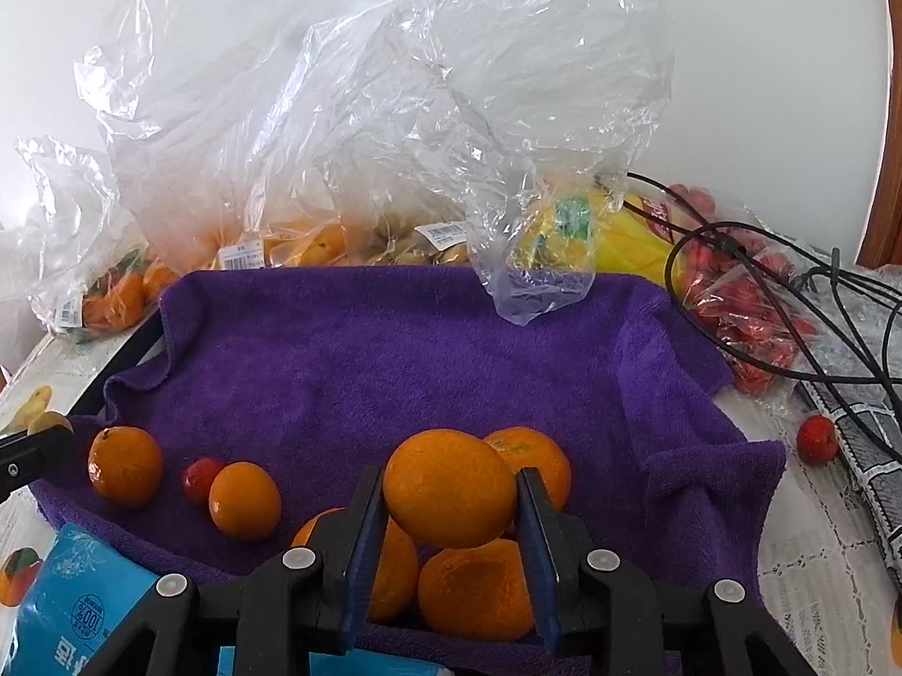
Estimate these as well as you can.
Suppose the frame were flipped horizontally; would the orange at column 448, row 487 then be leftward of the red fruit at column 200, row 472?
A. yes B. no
A
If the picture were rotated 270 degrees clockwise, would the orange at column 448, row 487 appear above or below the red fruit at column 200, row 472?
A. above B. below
A
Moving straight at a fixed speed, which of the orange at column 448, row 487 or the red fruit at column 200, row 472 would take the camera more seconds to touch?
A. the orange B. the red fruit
B
